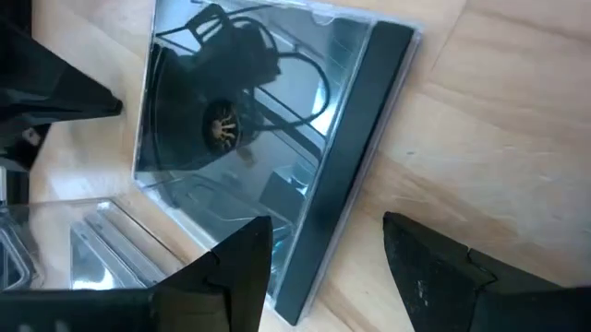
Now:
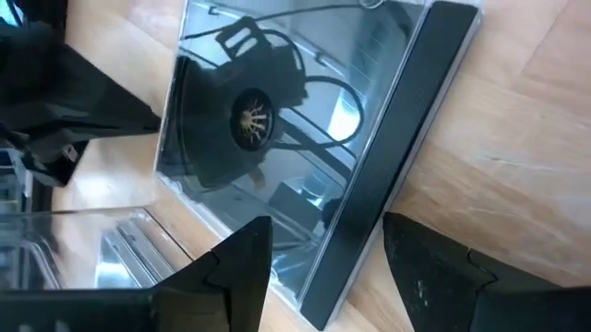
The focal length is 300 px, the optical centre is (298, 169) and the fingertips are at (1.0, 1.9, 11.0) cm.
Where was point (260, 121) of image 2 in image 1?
[230, 130]
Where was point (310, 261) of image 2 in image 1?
[284, 254]
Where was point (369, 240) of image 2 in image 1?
[337, 230]
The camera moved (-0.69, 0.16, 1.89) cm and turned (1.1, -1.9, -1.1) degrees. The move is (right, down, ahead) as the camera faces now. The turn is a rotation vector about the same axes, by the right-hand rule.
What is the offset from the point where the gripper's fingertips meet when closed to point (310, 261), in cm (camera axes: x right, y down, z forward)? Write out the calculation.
Match in image 1: (284, 254)
Lens distortion: small
With the camera's turn undone = (284, 254) rotated by (-1.1, 1.9, 1.1) degrees = (292, 260)
Shift in x = 292 − 310 = -18 px
Pixels from centre = 292 − 298 = -6 px
Depth = (focal length × move right − pixels from centre × move ahead) / shift = (300 × (-0.69) − (-6) × 1.89) / (-18) = (-207 − (-11.34)) / (-18) = -195.66 / (-18) = 10.9 cm
Right of the camera = (x − centre x) × depth / focal length = (310 − 298) × 10.9 / 300 = 0.4 cm
Down from the camera = (y − centre y) × depth / focal length = (261 − 169) × 10.9 / 300 = 3.3 cm
Offset = (right, down, depth) − fingertips = (0.4, 3.3, 10.9) − (1.0, 1.9, 11.0) = (-0.6, 1.4, -0.1) cm
Is that point where the fingertips would close? maybe
